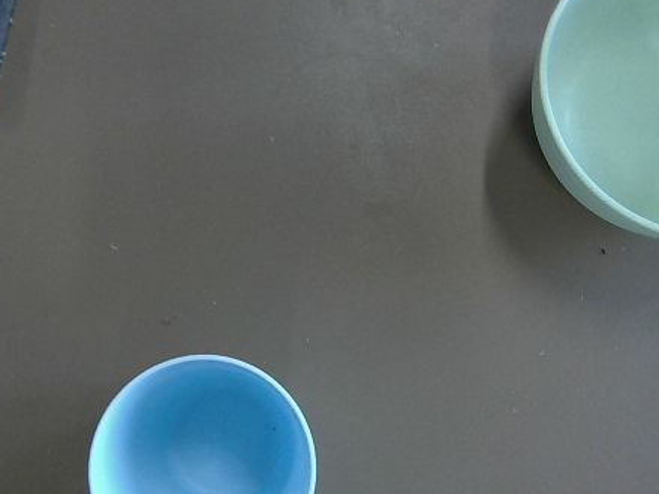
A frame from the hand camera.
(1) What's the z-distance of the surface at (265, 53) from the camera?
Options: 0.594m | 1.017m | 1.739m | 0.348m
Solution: 0.348m
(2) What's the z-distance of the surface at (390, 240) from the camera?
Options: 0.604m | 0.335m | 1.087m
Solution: 0.335m
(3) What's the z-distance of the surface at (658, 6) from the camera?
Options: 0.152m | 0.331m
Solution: 0.331m
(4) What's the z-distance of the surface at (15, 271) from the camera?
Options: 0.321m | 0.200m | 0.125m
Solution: 0.321m
